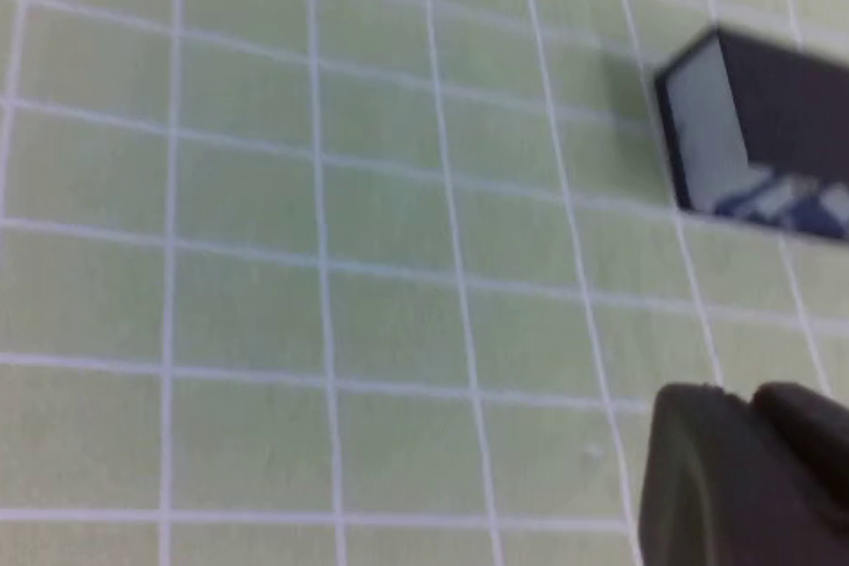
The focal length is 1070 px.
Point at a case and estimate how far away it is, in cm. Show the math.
Position in the image: (798, 137)
Opposite edges: (767, 225), (801, 53)
Span in the image = √((801 − 767)² + (225 − 53)²) = 175 px
Actual span ≈ 6.7 cm
Depth = focal length × actual span ÷ span in the image = 1070 × 6.7 ÷ 175 = 41.0 cm
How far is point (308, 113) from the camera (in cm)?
33.5
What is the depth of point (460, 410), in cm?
30.5
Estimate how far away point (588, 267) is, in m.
0.350
